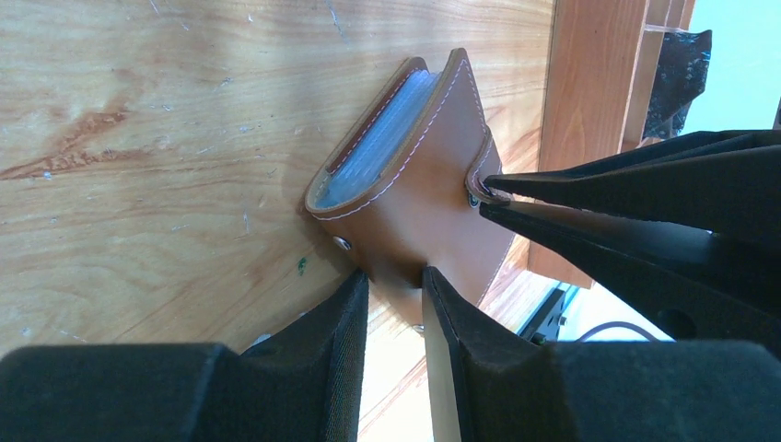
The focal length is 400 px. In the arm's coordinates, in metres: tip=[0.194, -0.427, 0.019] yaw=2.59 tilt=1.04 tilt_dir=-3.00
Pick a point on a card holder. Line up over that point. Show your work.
Card holder: at (405, 223)
Where the gripper would land: (395, 274)
Offset right in the picture ≈ -0.011 m (measured parallel to the ground, though from here the point appears right of the landing spot)
Offset up in the picture ≈ 0.025 m
Picture right, in the arm's axes = (cos(yaw), sin(yaw)) = (cos(2.59), sin(2.59)) = (-0.852, 0.524)
Picture up, in the arm's axes = (-sin(yaw), cos(yaw)) = (-0.524, -0.852)
Move = offset right × picture right + offset up × picture up = -0.011 × (-0.852, 0.524) + 0.025 × (-0.524, -0.852) = (-0.004, -0.027) m
Goal = tip + move = (0.194, -0.427) + (-0.004, -0.027) = (0.190, -0.454) m
Distance to move = √((-0.004)² + (-0.027)²) = 0.027 m
Lined up before moving (within 0.02 m)? 0.027 ≥ 0.02, so no
